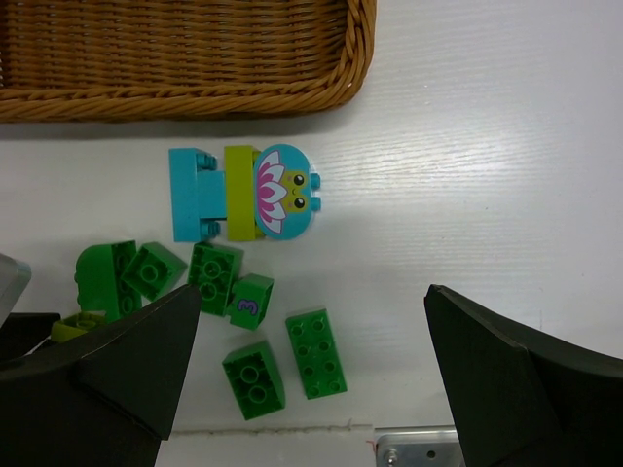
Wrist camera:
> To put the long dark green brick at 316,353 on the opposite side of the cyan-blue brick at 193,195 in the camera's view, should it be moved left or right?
left
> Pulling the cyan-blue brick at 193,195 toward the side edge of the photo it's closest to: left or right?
left
